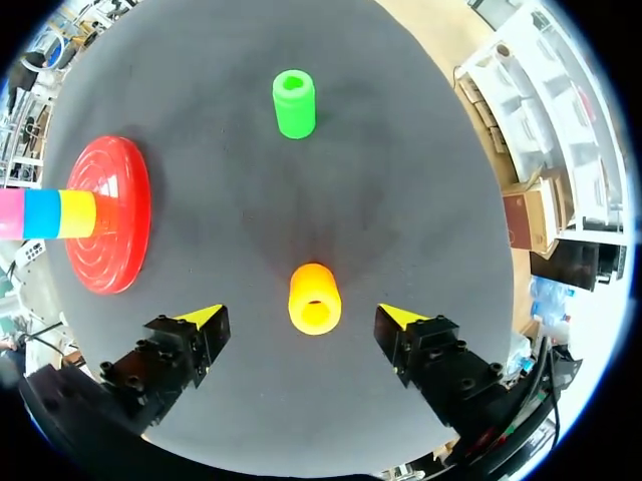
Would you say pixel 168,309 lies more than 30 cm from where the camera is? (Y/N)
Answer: N.
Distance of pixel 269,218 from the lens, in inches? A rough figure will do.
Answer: Approximately 6 in.
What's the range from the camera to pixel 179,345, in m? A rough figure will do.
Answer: It's 0.07 m away.
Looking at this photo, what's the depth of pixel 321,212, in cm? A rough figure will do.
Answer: Depth: 15 cm.
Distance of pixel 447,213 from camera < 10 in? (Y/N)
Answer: Y.
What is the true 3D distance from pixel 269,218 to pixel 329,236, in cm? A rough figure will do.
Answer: Estimated: 5 cm.
